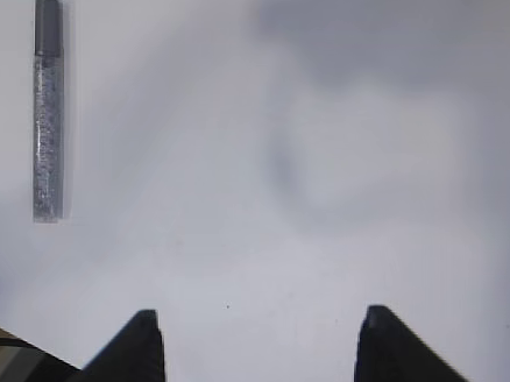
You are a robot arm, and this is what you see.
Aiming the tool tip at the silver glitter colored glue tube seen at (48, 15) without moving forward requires 12cm to the left and 3cm up.
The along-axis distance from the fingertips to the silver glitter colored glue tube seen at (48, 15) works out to 25cm.
